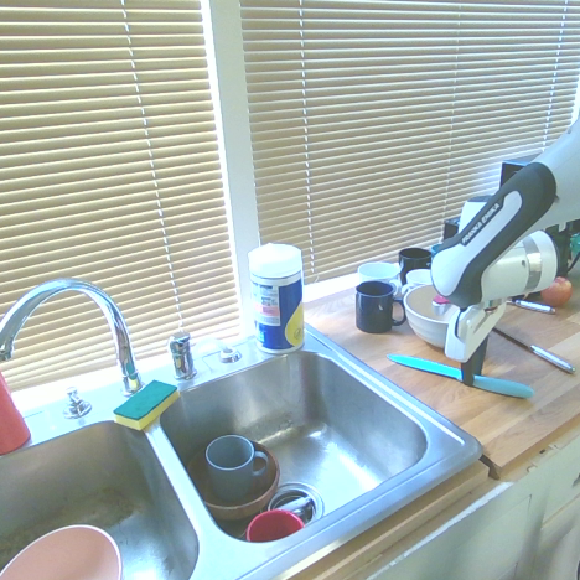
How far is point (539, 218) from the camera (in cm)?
54.3
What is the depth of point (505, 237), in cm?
57.7
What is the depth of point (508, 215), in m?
0.566
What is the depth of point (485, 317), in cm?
84.5
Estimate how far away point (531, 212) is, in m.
0.539
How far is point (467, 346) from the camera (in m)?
0.792
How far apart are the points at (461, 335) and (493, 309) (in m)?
0.089
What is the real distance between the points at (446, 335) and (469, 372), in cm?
12.2
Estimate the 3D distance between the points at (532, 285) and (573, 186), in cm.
21.1
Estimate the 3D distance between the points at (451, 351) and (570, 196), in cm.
34.9
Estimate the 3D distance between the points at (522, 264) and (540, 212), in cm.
15.2
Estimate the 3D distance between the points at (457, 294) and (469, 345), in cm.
16.1
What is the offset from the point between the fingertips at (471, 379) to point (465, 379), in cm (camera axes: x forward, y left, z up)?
-2.8, 2.1, 0.6
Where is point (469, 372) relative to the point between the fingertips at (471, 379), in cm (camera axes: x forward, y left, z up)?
-4.4, 2.0, 2.2
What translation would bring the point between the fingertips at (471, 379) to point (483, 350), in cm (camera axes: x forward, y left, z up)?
-1.6, -1.7, 5.8
